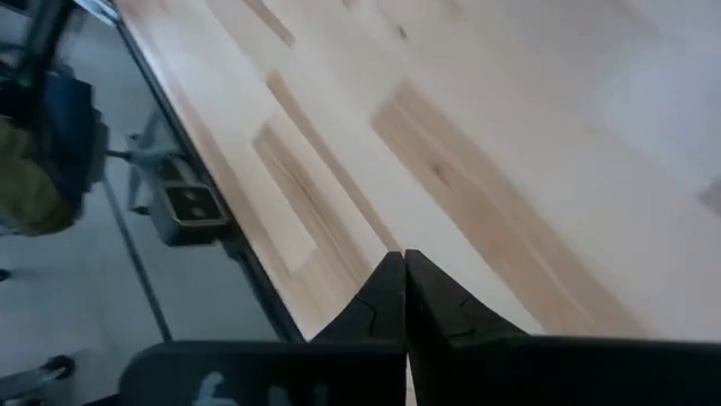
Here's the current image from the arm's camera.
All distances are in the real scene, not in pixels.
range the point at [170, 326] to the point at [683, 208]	188.1 cm.
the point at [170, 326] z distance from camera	164.1 cm.
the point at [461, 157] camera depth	21.2 cm.
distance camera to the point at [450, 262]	21.2 cm.
